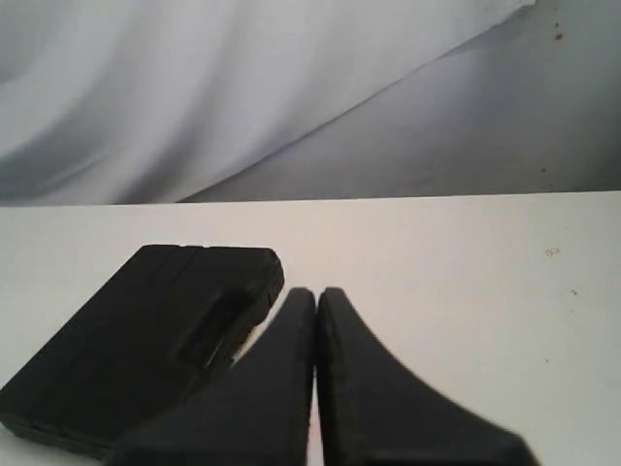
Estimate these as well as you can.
What's the forward offset of the case at x=147, y=340 from the fingertips along the tool axis? (Unit: millimetres)

334 millimeters

sideways offset the case at x=147, y=340 vs gripper
(Unit: millimetres)

170 millimeters to the left

